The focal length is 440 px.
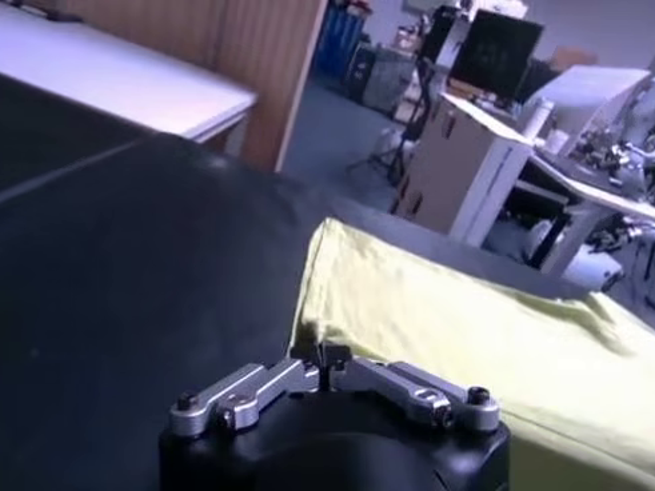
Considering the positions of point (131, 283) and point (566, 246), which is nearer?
point (131, 283)

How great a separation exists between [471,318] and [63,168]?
0.485 meters

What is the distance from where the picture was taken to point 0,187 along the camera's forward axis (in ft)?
1.334

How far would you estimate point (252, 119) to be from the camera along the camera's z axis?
1.220 m

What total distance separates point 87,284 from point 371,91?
649.3 cm

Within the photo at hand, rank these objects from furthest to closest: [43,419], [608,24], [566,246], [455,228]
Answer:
[608,24] → [566,246] → [455,228] → [43,419]

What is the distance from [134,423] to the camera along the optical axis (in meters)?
0.253

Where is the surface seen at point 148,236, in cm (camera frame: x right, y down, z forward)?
(-17.7, -0.9, 42.2)

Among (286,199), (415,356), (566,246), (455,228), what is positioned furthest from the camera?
(566,246)

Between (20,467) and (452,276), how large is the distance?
47.3 centimetres

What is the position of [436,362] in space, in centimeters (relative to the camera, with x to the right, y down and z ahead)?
(9.8, 10.5, 39.8)

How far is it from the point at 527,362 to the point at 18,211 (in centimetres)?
51.2

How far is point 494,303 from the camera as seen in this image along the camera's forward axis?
0.531 m

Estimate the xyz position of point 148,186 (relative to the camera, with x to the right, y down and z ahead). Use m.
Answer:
(-0.213, -0.071, 0.509)

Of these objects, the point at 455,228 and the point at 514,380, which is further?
the point at 455,228

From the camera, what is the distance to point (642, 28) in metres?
6.821

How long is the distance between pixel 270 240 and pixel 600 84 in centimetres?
257.5

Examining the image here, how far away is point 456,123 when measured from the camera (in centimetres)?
149.7

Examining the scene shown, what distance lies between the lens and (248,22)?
1.238m

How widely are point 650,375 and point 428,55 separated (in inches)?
118.26

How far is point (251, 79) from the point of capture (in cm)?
123.2

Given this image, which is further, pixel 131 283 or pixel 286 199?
pixel 286 199

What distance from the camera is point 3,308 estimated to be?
0.947ft
